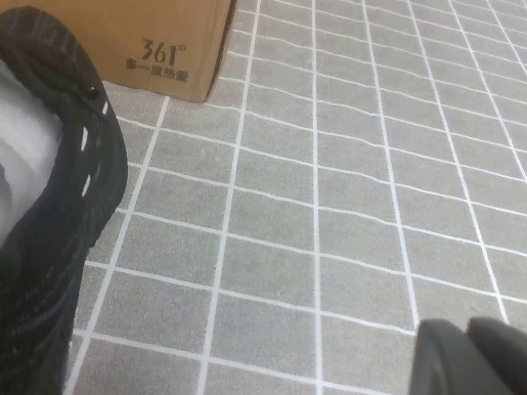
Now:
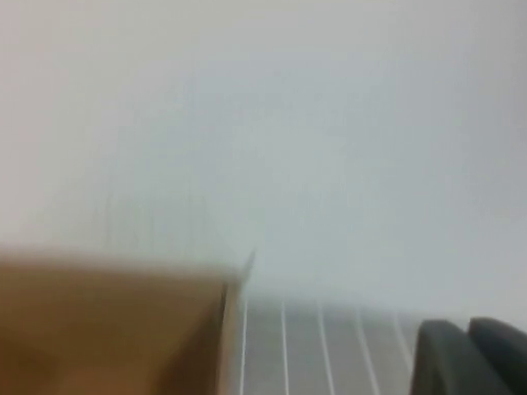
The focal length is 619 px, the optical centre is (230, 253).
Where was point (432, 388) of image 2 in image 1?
on the gripper
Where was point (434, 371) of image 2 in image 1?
on the gripper
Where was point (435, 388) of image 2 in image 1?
on the gripper
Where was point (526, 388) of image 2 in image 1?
on the gripper
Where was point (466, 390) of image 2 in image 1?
on the gripper
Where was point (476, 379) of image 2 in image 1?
on the gripper
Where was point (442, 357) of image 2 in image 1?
on the gripper
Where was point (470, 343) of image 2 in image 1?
on the gripper
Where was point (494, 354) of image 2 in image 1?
on the gripper
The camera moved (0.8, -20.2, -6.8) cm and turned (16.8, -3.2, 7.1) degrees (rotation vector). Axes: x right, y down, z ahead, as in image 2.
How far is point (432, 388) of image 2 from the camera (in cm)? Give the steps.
Match in image 1: it moves with the camera, so can't triangulate
Estimated depth ≈ 10.7 cm
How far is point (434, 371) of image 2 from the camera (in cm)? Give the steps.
Match in image 1: it moves with the camera, so can't triangulate
Estimated depth ≈ 10.5 cm
